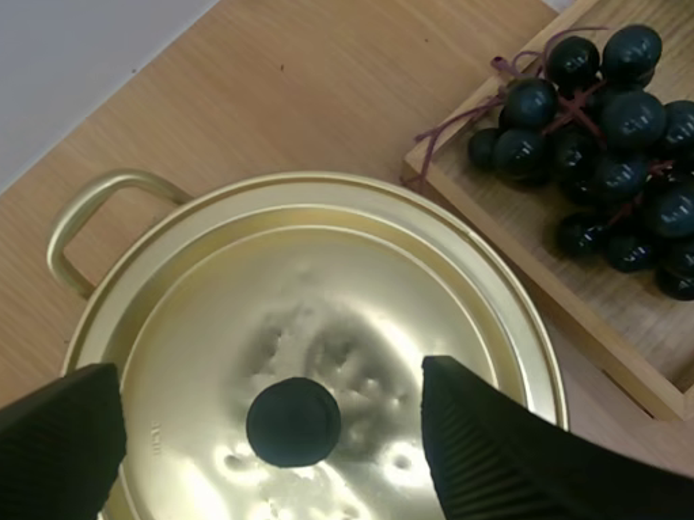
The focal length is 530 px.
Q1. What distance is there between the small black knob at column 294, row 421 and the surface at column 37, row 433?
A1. Roughly 2.9in

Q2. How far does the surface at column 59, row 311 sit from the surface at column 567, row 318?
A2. Roughly 9.7in

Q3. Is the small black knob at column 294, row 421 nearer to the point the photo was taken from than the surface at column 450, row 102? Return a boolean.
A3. True

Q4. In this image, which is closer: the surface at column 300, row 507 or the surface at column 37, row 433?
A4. The surface at column 37, row 433

